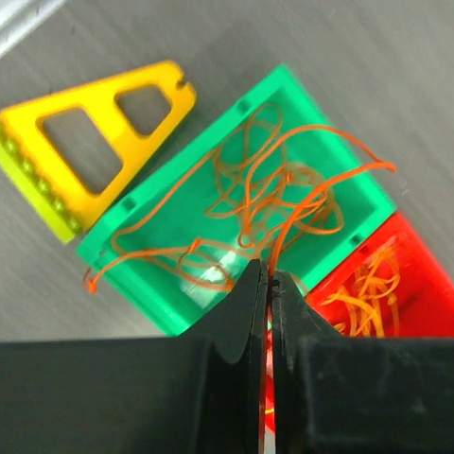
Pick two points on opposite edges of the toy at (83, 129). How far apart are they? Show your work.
True size ~ 13.2 cm
Edge pixels: (16, 184), (168, 61)
Size in pixels = sqrt((168 - 16)**2 + (184 - 61)**2) = 196 px
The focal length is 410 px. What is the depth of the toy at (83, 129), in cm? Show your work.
Depth = focal length * true size / size in pixels = 410 * 13.2 / 196 = 27.6 cm
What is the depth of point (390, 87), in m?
0.34
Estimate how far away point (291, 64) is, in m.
0.32
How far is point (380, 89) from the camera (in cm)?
34.2
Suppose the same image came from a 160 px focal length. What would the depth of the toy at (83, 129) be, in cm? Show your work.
Depth = focal length * true size / size in pixels = 160 * 13.2 / 196 = 10.8 cm
